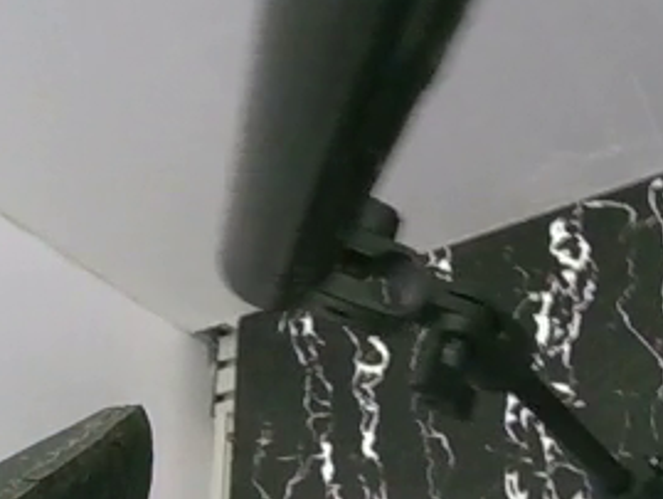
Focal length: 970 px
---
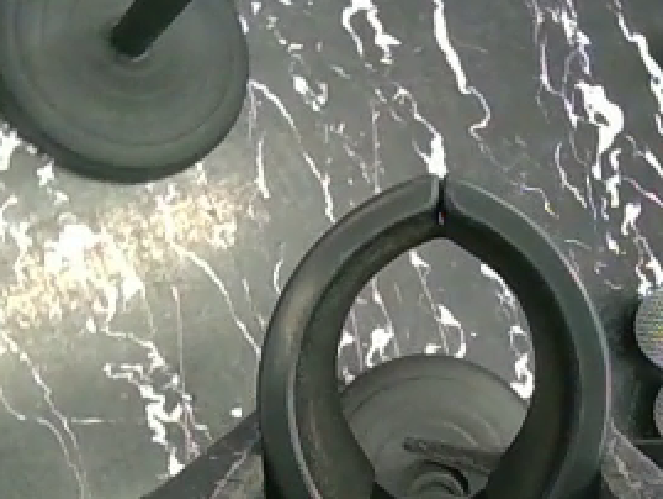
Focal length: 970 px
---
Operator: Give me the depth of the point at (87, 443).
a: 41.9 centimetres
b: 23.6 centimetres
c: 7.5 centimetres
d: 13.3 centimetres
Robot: a
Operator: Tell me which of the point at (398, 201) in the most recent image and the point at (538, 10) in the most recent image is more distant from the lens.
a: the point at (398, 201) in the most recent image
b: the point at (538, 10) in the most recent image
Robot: b
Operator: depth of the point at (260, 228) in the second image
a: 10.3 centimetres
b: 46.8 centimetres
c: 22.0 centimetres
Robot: b
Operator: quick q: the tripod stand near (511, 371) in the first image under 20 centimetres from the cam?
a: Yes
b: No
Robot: b
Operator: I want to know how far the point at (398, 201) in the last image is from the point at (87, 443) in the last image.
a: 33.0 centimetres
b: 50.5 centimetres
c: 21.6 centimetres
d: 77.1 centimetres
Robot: a
